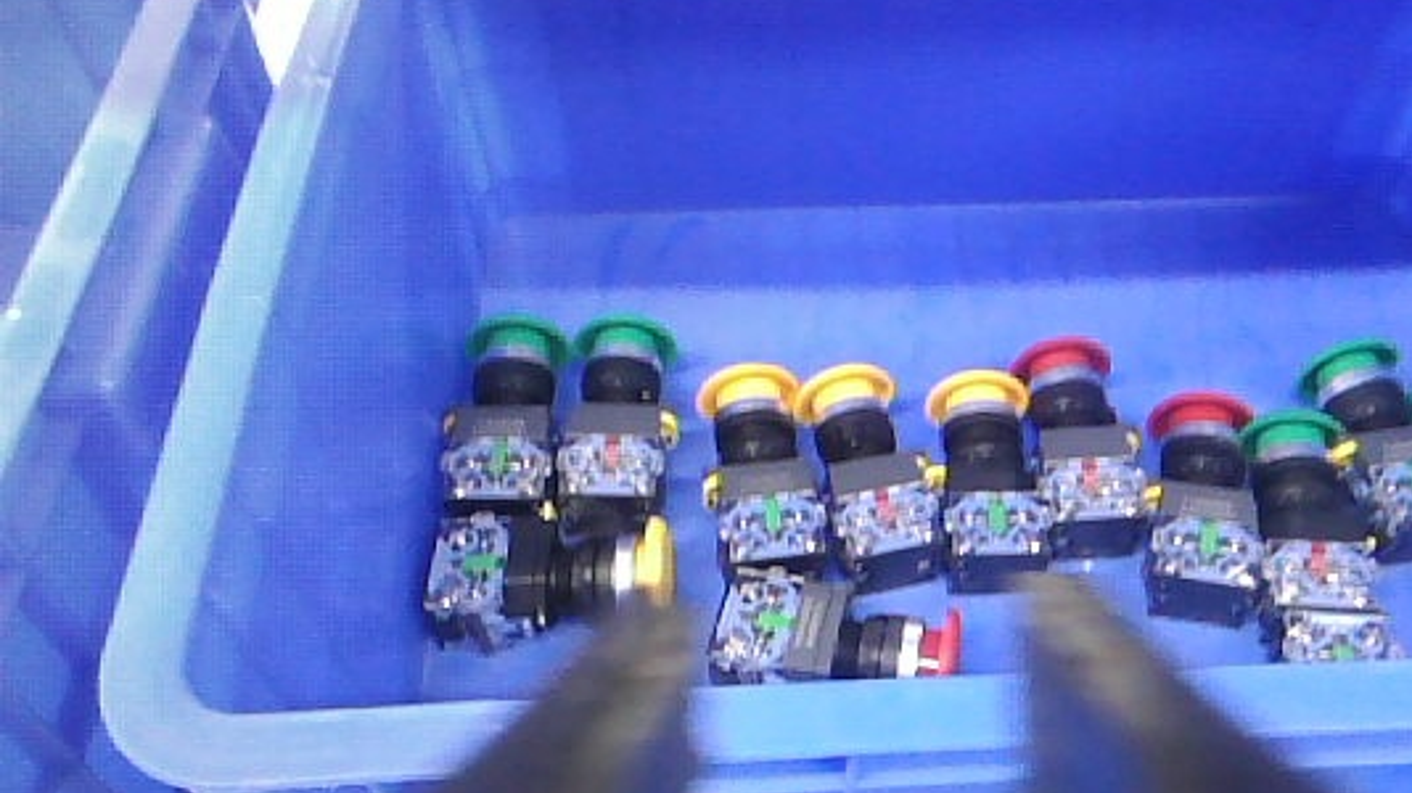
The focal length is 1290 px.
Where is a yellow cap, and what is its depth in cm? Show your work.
Position in the image: (979, 384)
Edge pixels: (928, 398), (1025, 391)
Size in the image = sqrt((1025 - 928)**2 + (398 - 391)**2) = 97 px
Real size ~ 3.6 cm
Distance = focal length * real size / size in the image = 1290 * 3.6 / 97 = 47.9 cm
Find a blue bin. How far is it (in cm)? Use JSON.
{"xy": [1225, 107], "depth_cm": 53.7}
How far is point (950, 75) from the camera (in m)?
0.515
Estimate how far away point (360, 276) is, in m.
0.380
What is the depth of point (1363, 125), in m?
0.549
